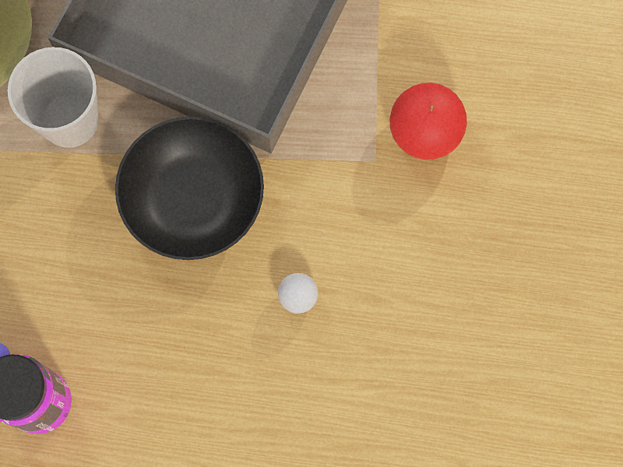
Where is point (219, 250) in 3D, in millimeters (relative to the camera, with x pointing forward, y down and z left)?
(1308, 16, 90)

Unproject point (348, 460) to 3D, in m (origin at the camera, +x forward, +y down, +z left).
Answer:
(1.304, 0.221, -0.036)

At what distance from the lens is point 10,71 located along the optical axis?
1.373 metres

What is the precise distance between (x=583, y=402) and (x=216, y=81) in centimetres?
49.4

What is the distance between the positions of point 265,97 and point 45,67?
8.87 inches

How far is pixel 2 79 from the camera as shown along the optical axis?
1372 millimetres

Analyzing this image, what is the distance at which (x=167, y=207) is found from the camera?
135.6 centimetres

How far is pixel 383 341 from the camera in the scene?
52.36 inches

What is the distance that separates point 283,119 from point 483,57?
0.738 feet

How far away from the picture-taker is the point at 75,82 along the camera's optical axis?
4.450ft

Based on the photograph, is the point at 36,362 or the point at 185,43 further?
the point at 185,43

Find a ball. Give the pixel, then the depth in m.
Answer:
[297,293], 1.301 m

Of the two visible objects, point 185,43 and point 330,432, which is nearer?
point 330,432

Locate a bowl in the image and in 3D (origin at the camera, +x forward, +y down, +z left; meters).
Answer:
[189,187], at (1.361, -0.046, 0.124)

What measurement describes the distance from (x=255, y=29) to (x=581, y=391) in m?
0.498

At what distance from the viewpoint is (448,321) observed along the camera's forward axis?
1.334m

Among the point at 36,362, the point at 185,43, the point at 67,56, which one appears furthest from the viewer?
the point at 185,43

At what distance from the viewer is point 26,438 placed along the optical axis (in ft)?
4.293

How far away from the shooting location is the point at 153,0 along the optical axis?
140.8 cm
